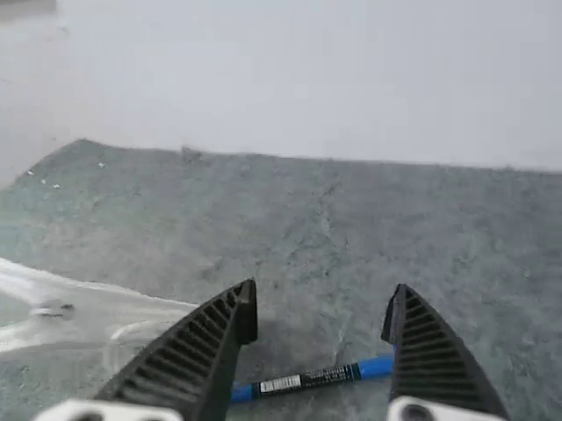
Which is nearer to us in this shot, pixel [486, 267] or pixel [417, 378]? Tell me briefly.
It's pixel [417, 378].
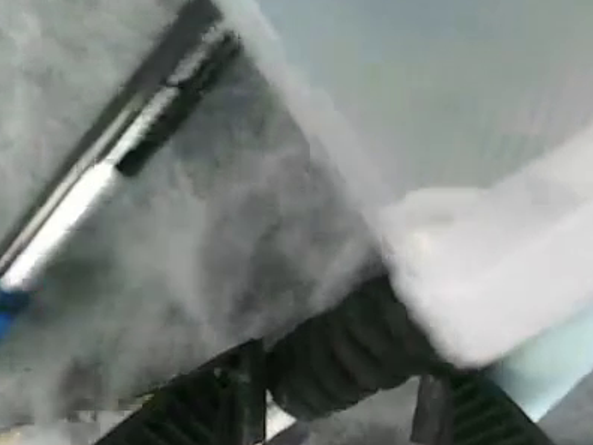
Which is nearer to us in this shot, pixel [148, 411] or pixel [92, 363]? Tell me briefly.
It's pixel [148, 411].
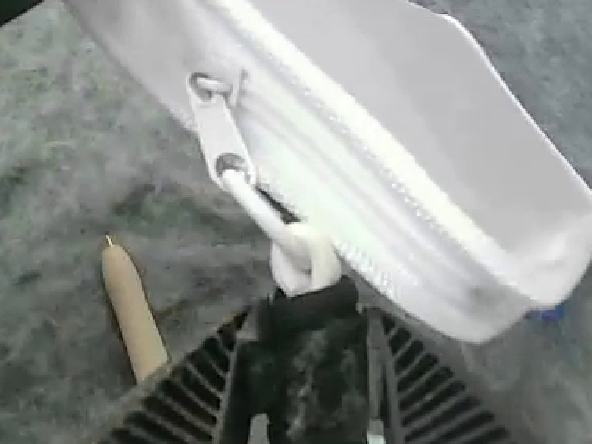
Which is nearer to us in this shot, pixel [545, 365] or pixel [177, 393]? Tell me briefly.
It's pixel [177, 393].
